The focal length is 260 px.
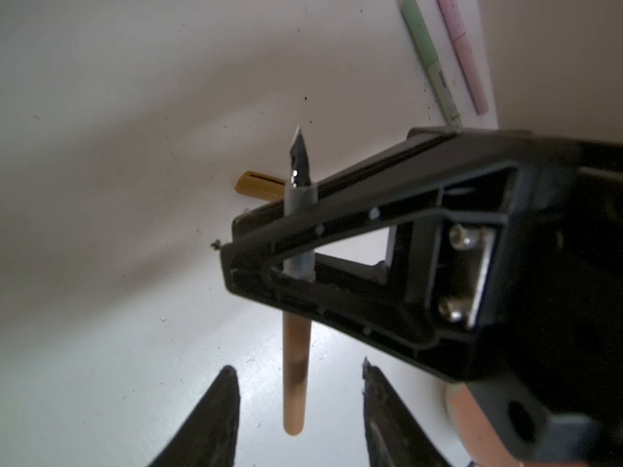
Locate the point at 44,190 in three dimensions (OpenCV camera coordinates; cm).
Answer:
(-14.4, -2.2, 13.5)

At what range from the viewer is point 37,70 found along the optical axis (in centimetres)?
13.5

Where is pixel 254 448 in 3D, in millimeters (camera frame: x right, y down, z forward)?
(-40, 140, 180)

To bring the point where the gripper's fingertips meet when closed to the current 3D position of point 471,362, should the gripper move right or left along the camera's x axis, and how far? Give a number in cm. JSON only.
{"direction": "right", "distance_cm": 4.9}

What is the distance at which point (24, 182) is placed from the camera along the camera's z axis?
5.17 inches

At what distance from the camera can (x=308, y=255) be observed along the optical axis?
8.4 cm

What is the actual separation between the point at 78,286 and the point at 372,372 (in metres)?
0.160

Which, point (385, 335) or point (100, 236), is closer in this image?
point (385, 335)

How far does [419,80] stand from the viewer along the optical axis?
260 millimetres

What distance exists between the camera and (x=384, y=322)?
0.267 feet

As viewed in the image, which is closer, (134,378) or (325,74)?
(134,378)

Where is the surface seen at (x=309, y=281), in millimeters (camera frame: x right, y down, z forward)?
(-1, 15, 87)

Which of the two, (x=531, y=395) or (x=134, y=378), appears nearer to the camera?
(x=531, y=395)

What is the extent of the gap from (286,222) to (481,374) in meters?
0.068

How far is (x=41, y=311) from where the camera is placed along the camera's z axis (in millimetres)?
133

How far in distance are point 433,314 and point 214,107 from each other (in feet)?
0.570

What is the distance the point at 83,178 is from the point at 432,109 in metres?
0.293

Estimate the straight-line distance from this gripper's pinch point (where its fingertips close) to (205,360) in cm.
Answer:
10.2

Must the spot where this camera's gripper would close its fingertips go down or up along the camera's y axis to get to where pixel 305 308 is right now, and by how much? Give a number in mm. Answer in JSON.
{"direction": "up", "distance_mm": 28}

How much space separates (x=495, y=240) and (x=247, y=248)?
63mm

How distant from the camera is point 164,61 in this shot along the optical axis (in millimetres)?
162

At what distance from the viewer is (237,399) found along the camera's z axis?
90 mm

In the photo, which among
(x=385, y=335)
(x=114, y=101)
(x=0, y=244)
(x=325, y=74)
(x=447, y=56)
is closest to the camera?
(x=385, y=335)

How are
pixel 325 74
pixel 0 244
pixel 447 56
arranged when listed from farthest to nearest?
pixel 447 56 > pixel 325 74 > pixel 0 244

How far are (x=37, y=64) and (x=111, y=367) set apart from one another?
0.530ft

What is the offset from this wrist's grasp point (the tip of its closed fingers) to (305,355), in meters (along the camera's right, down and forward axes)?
(0.002, -0.006, 0.009)

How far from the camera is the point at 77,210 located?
0.141m
